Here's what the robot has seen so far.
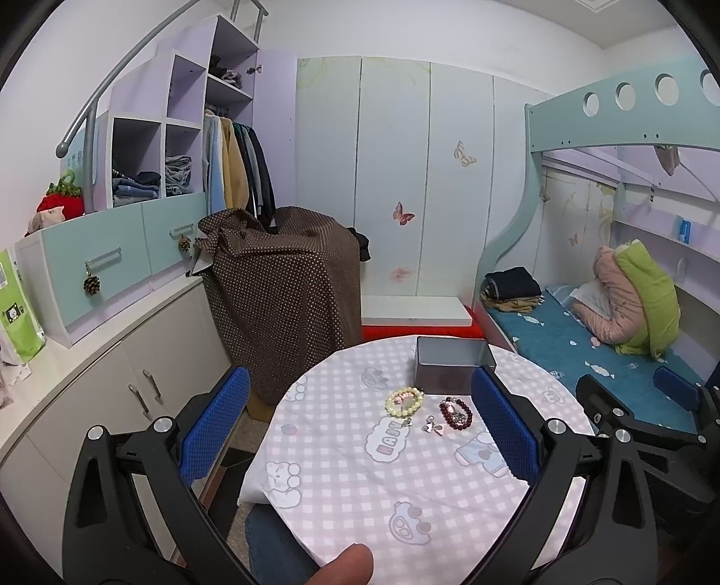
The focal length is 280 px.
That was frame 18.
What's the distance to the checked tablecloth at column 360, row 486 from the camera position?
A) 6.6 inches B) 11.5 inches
B)
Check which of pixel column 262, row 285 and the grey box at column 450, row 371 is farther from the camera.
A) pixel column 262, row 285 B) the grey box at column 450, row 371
A)
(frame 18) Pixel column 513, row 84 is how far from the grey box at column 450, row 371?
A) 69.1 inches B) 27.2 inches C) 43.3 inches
A)
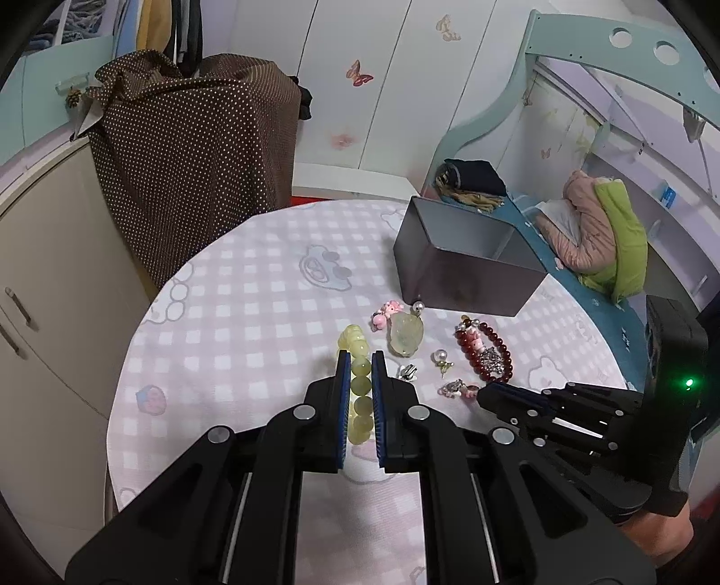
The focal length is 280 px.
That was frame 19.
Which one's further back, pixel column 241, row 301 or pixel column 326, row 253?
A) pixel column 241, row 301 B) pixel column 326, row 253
B)
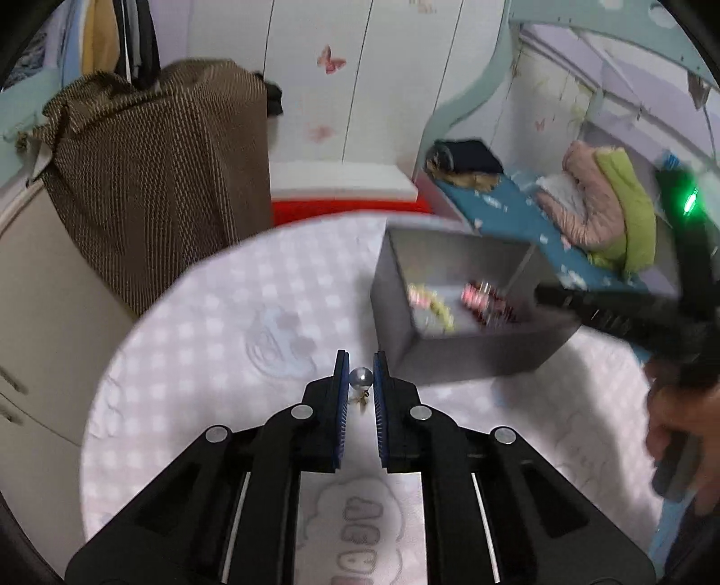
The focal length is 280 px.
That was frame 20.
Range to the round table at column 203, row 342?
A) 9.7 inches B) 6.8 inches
B)
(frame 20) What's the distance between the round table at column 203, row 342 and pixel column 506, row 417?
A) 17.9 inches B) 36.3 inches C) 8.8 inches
C)
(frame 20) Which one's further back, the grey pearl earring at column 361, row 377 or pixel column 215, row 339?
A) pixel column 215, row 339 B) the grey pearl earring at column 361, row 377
A)
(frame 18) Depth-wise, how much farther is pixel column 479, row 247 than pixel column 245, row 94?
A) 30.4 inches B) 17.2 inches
B)
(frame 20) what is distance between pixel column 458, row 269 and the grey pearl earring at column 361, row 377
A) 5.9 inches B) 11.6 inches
A)
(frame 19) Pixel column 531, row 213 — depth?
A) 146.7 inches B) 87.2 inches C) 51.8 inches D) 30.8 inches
C)
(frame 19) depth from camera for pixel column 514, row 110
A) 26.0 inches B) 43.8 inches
B)
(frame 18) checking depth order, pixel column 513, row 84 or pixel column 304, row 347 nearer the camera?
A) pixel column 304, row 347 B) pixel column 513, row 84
A)
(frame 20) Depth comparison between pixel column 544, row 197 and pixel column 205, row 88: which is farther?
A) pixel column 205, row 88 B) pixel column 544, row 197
B)
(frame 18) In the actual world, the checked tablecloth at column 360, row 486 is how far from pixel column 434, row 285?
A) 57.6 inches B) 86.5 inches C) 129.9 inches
A)
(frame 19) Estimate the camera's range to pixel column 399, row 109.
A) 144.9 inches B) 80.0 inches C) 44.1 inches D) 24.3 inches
C)
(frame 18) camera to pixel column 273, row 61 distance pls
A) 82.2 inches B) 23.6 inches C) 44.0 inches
C)
